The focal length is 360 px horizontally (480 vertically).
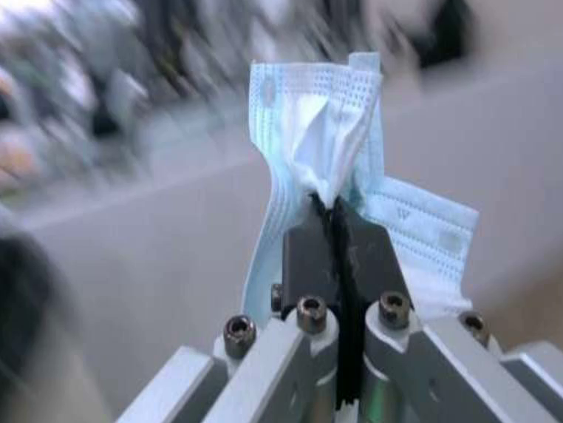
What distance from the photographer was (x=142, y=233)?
513mm

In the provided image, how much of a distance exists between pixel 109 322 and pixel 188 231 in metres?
0.146

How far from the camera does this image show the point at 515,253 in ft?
2.906

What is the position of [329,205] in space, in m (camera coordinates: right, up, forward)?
(0.019, 0.002, 0.141)

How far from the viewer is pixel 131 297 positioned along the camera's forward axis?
52.8 cm

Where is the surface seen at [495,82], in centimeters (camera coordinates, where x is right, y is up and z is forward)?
(44.2, 20.0, 72.6)

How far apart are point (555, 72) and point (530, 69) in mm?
94

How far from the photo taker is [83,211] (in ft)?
1.568

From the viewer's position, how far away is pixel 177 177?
51.6cm

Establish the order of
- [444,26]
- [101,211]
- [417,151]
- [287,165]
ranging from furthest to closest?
[444,26] > [417,151] > [101,211] > [287,165]

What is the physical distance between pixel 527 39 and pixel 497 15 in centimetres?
13.3

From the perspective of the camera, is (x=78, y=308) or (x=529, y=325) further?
(x=529, y=325)

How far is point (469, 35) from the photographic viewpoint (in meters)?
1.337

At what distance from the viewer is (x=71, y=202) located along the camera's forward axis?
0.473m

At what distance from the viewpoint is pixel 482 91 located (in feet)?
2.354

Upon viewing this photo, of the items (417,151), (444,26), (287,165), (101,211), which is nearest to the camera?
(287,165)

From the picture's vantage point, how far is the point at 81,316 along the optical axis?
506mm

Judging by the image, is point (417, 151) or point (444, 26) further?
point (444, 26)

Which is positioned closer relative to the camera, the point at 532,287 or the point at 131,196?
the point at 131,196

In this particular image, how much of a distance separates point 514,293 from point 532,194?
19.6cm

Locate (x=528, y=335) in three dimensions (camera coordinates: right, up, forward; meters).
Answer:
(0.507, -0.190, 0.711)

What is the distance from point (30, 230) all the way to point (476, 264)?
2.825 ft

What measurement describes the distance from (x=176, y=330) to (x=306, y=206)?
1.570ft
